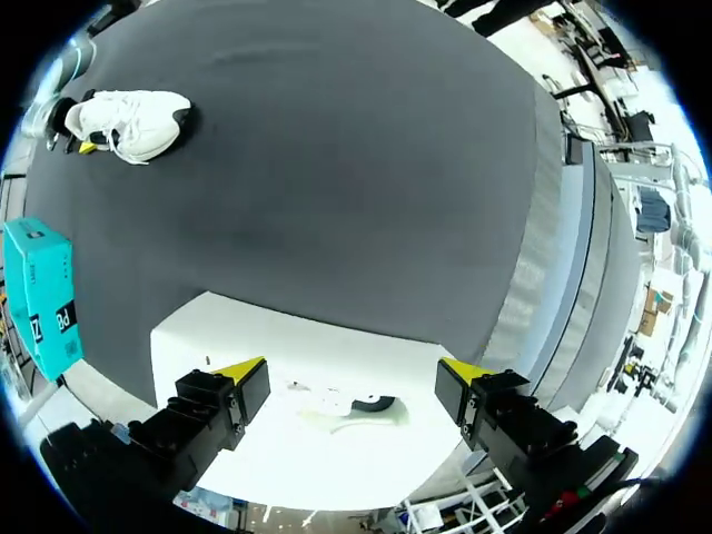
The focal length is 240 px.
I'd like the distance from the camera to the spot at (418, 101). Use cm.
around 27.6 cm
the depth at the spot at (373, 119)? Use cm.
around 27.3 cm
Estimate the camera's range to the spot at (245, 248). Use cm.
around 28.2 cm
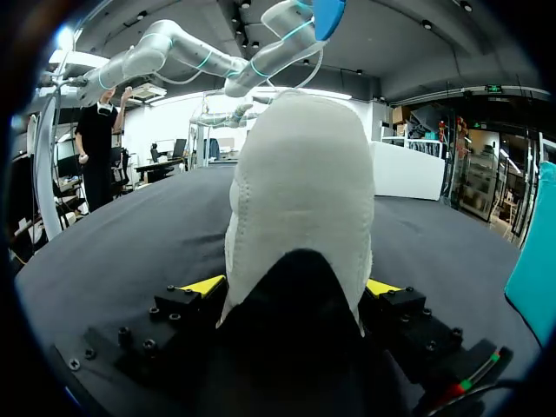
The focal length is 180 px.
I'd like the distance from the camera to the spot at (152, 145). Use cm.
around 341.0 cm
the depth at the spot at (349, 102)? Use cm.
around 418.4 cm
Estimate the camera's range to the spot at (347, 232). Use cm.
around 7.0 cm
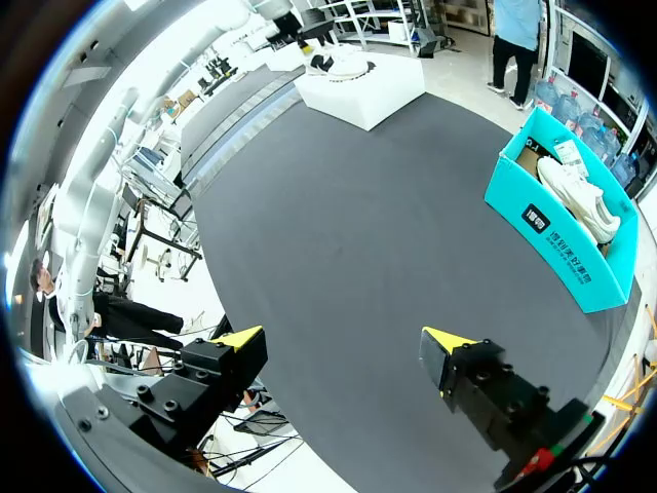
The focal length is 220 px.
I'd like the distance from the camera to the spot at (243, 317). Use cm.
around 51.4 cm
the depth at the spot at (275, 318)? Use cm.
around 48.2 cm
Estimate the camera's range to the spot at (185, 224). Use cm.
around 162.2 cm
